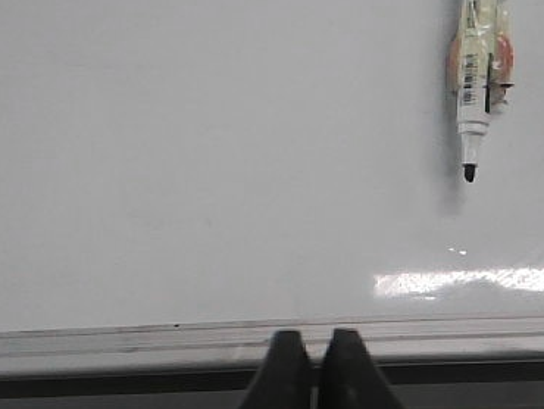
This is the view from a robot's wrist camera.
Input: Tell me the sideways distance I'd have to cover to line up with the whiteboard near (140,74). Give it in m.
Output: Left: 0.08 m.
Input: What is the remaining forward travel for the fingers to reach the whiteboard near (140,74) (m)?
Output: 0.25 m.
